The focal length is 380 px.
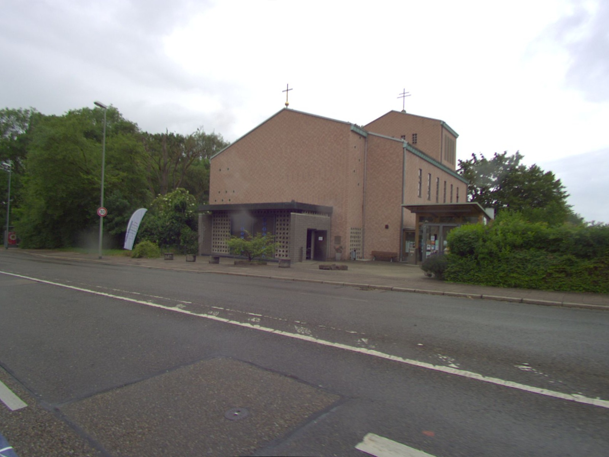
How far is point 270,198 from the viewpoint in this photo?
105ft

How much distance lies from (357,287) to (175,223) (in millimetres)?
21815

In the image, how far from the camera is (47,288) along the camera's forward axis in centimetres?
977

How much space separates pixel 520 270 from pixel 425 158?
70.5ft

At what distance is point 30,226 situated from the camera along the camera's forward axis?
1706 inches

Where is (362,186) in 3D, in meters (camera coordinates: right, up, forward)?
(4.46, 3.19, 30.02)

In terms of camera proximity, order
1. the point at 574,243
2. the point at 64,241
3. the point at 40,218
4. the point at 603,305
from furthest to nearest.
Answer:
the point at 64,241 > the point at 40,218 > the point at 574,243 > the point at 603,305

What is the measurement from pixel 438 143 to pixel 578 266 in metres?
38.2

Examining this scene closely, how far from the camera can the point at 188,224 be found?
3378 centimetres

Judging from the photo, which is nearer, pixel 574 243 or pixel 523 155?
pixel 574 243

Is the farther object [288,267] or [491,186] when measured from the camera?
[491,186]

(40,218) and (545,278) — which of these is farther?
(40,218)

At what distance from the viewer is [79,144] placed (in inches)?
1288

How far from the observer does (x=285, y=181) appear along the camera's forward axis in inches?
1227

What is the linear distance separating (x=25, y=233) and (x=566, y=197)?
7045 cm

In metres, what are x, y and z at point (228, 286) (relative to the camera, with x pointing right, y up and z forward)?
(-2.27, -1.69, 11.17)

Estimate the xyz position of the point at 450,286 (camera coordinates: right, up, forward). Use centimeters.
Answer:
(470, -182, 1271)

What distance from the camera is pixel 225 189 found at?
115ft

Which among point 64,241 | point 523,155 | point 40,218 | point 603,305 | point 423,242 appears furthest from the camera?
point 523,155

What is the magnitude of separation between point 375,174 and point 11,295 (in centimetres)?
2495

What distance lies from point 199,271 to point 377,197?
53.3ft

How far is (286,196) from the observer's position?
1224 inches

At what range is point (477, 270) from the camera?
13390mm
